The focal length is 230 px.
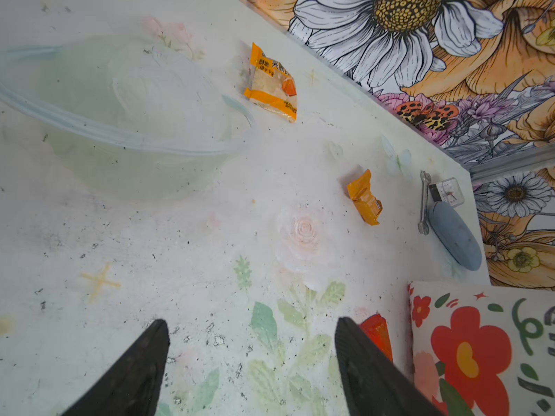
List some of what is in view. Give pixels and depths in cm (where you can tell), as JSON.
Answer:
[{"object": "orange-and-white packet", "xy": [272, 86], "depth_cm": 33.3}, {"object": "small clock", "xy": [448, 191], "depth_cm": 56.4}, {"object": "wrench", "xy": [424, 201], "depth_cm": 53.7}, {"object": "small orange packet", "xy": [363, 201], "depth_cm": 39.7}, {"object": "red packet", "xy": [376, 331], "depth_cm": 36.0}, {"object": "clear plastic bowl", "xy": [102, 119]}]

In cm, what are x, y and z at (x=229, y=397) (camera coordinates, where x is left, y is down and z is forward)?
(4.9, 17.6, 23.4)

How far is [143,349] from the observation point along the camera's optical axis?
2.85 inches

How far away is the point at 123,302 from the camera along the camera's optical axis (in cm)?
20.0

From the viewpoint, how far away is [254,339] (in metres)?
0.261

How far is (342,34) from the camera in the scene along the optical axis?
449 mm

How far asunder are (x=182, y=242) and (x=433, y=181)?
1.924 feet

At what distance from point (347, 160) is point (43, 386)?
447 mm

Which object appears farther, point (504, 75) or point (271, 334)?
point (504, 75)

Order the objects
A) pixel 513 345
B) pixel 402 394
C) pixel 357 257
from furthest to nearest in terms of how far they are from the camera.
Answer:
1. pixel 357 257
2. pixel 513 345
3. pixel 402 394

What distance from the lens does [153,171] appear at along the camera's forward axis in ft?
0.782

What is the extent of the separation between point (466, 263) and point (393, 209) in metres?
0.216

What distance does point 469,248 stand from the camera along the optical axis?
1.726 ft

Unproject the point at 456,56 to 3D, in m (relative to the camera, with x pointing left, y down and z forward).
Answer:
(-0.337, -0.270, 0.473)

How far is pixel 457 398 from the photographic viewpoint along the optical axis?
12.24 inches

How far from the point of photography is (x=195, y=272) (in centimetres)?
24.1

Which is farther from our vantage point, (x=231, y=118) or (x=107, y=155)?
(x=231, y=118)

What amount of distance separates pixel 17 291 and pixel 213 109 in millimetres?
255
